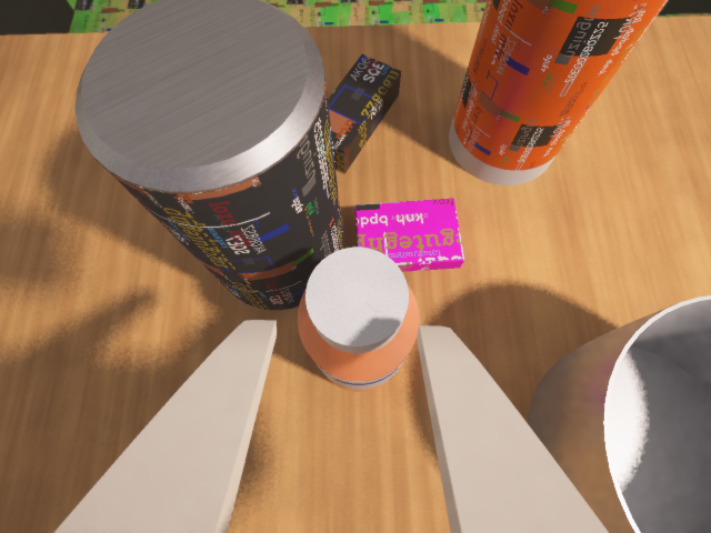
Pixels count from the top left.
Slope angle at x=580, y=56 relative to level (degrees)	90°
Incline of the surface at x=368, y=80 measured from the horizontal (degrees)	0°
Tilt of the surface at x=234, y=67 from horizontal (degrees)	0°
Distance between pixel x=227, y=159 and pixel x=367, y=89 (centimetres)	16 cm
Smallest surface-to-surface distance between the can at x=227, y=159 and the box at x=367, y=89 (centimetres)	2 cm
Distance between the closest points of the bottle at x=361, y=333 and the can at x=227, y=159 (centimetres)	1 cm
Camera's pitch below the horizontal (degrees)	70°
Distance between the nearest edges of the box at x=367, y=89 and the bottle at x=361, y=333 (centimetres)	7 cm
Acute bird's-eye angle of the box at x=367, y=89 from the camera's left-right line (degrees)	60°
